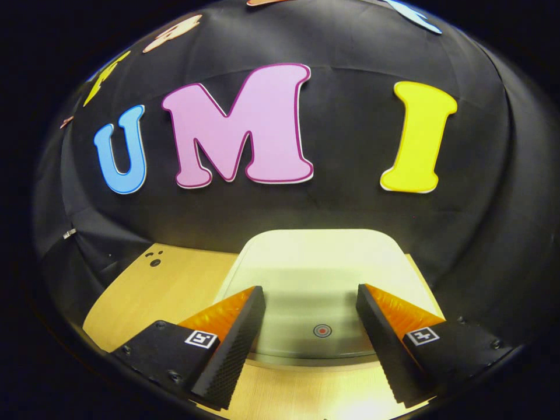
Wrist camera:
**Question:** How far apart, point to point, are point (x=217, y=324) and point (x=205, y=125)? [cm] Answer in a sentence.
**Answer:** Measured point to point, point (x=217, y=324) and point (x=205, y=125) are 41.2 cm apart.

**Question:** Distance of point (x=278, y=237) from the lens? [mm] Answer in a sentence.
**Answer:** Measured from the camera, point (x=278, y=237) is 263 mm away.

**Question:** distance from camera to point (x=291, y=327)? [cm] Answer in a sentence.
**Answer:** Point (x=291, y=327) has a depth from the camera of 12.4 cm.

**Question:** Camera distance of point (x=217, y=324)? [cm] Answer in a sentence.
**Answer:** From the lens, point (x=217, y=324) is about 8.8 cm away.

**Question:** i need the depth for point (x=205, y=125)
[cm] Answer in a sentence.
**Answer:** In camera coordinates, point (x=205, y=125) has a depth of 35.3 cm.

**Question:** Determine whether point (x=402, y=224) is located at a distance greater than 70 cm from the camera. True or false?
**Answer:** False.

